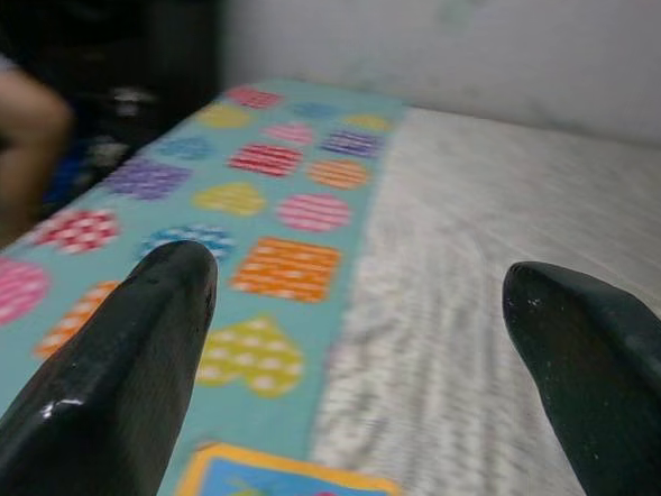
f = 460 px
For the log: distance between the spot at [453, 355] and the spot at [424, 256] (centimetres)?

Somewhere around 20 cm.

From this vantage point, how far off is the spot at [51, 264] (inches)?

I'd say 24 in.

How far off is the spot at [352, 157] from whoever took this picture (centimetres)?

Approximately 99 cm.

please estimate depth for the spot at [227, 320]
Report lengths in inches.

That's 22 in.

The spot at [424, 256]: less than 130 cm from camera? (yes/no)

yes

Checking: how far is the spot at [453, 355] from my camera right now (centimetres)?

Depth: 54 cm.

